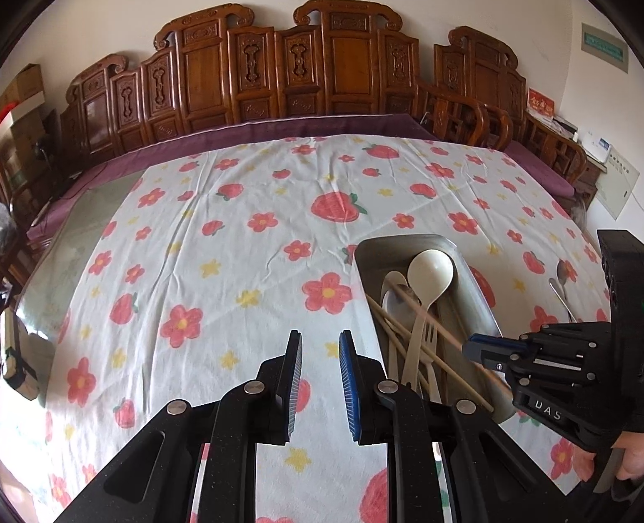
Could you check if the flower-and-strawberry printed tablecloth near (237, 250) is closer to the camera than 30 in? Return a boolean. True
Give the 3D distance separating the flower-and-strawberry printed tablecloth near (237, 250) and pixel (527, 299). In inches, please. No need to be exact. 16
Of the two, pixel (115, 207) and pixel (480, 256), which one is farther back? pixel (115, 207)
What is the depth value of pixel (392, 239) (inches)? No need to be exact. 10
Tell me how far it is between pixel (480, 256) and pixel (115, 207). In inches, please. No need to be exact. 28
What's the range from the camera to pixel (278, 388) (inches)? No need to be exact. 3
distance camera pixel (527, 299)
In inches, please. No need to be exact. 11
